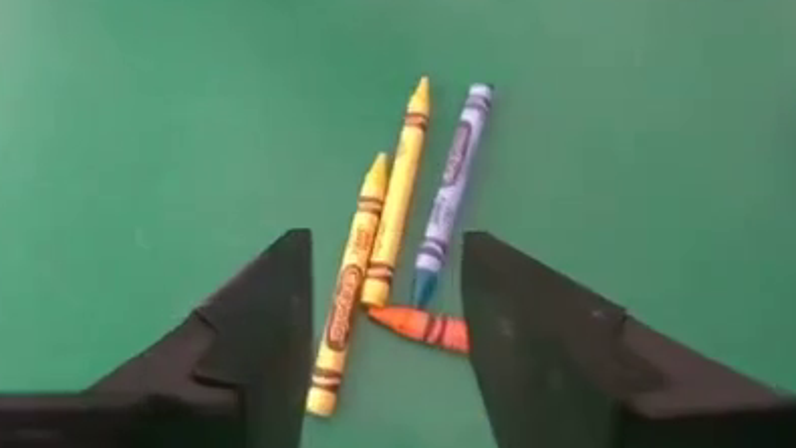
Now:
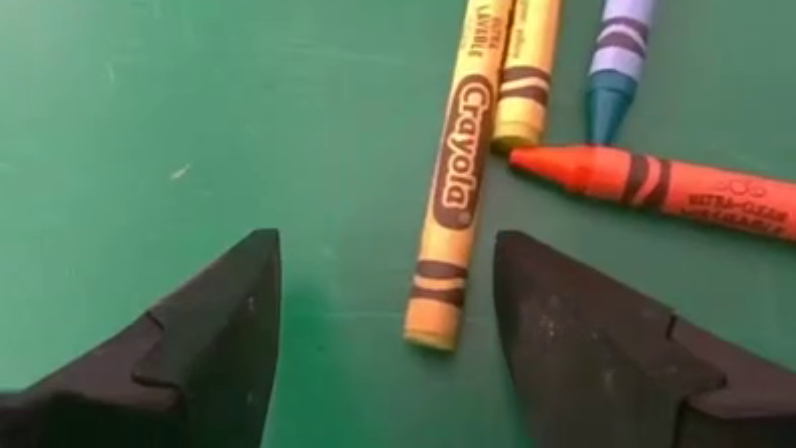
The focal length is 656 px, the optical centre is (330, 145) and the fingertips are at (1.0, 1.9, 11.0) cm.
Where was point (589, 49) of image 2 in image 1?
[416, 253]
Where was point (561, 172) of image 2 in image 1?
[393, 322]
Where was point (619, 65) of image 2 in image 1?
[428, 265]
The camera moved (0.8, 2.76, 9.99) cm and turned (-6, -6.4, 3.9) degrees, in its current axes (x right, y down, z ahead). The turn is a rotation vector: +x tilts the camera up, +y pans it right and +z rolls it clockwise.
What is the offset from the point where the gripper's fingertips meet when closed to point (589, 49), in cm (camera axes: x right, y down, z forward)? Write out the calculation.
In image 1: (416, 253)
Lens distortion: small
With the camera's turn undone = (416, 253) rotated by (6, 6.4, -3.9) degrees = (496, 176)
Disparity in y = 176 - 49 = 127 px
Pixels from centre = 176 - 145 = 31 px
Depth = (focal length · move down - pixels from centre · move ahead) / disparity = (656 · 2.76 - 31 · 9.99) / 127 = (1810.56 - 309.69) / 127 = 1500.87 / 127 = 11.8 cm
Right of the camera = (x - centre x) · depth / focal length = (589 - 330) · 11.8 / 656 = 4.7 cm
Down from the camera = (y - centre y) · depth / focal length = (49 - 145) · 11.8 / 656 = -1.7 cm
From the fingertips = (right, down, depth) - fingertips = (4.7, -1.7, 11.8) - (1.0, 1.9, 11.0) = (3.7, -3.6, 0.8) cm
Between the fingers? no
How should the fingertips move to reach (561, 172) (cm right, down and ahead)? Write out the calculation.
In image 1: (393, 322)
Lens distortion: small
With the camera's turn undone = (393, 322) rotated by (6, 6.4, -3.9) degrees = (475, 245)
Disparity in x = 475 - 561 = -86 px
Pixels from centre = 475 - 330 = 145 px
Depth = (focal length · move right - pixels from centre · move ahead) / disparity = (656 · 0.8 - 145 · 9.99) / (-86) = (524.8 - 1448.55) / (-86) = -923.75 / (-86) = 10.7 cm
Right of the camera = (x - centre x) · depth / focal length = (561 - 330) · 10.7 / 656 = 3.8 cm
Down from the camera = (y - centre y) · depth / focal length = (172 - 145) · 10.7 / 656 = 0.4 cm
From the fingertips = (right, down, depth) - fingertips = (3.8, 0.4, 10.7) - (1.0, 1.9, 11.0) = (2.8, -1.5, -0.3) cm
Between the fingers? maybe
